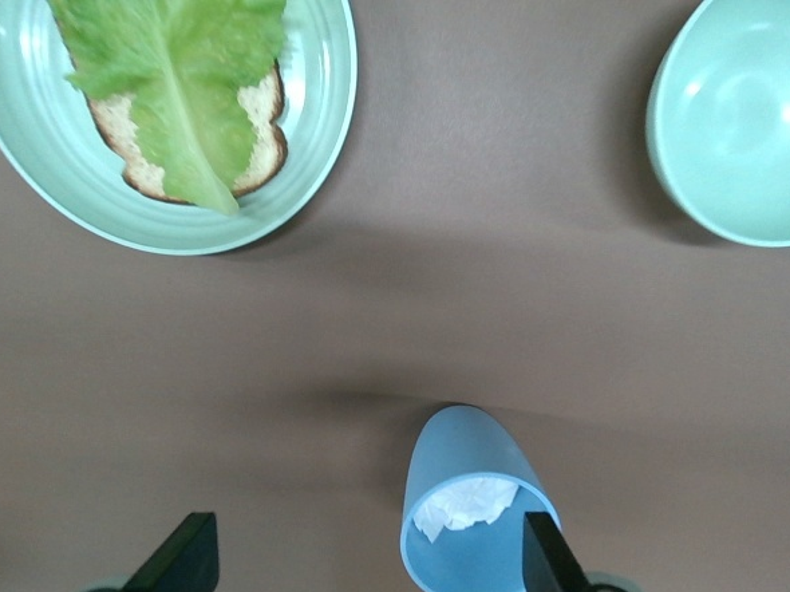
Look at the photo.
If I want the fingers aimed exactly at the green bowl at (738, 110), how do I shift them without going forward (meters)? A rough figure will do. Return JSON. Count right and down as positive. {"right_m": 0.20, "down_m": -0.17}
If I want the fingers aimed exactly at the sky-blue cup at (470, 569), how do I shift them without going forward (meters)? A rough figure will do. Return JSON. Positive means right and down. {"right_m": 0.05, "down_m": 0.08}
Quick check: fingertips to the sky-blue cup at (470, 569), along the approach axis, how far (meters)? A rough figure will do. Return JSON. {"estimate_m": 0.12}
